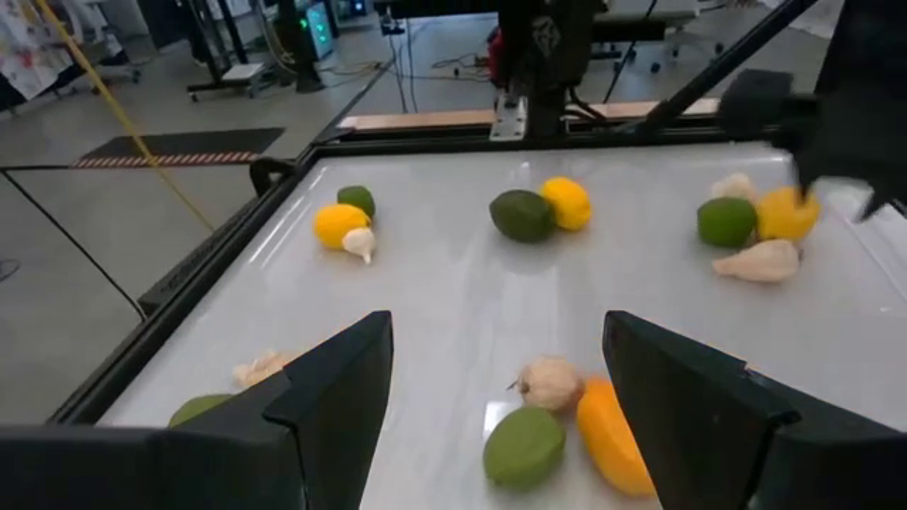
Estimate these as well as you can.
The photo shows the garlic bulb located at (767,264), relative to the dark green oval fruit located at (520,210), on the right.
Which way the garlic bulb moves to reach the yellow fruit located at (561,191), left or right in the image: left.
